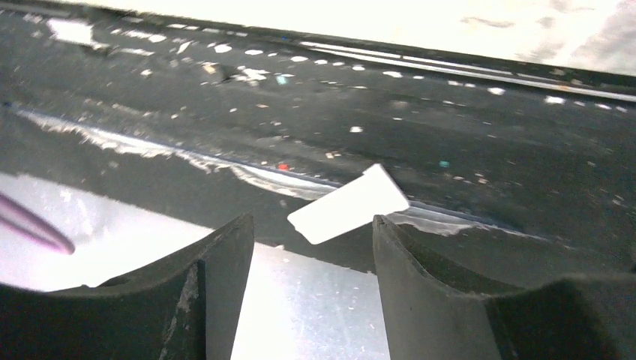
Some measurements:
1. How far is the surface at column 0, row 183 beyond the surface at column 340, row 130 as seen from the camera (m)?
The surface at column 0, row 183 sits 0.116 m further back.
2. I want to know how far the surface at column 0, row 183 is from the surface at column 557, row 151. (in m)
That's roughly 0.393 m.
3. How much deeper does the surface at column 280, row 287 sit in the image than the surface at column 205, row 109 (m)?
The surface at column 280, row 287 sits 0.050 m further back.
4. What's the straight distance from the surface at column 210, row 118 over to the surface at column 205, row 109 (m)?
Just about 0.005 m.
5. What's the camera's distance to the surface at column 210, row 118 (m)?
0.176 m from the camera.
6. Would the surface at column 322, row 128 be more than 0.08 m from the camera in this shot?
yes
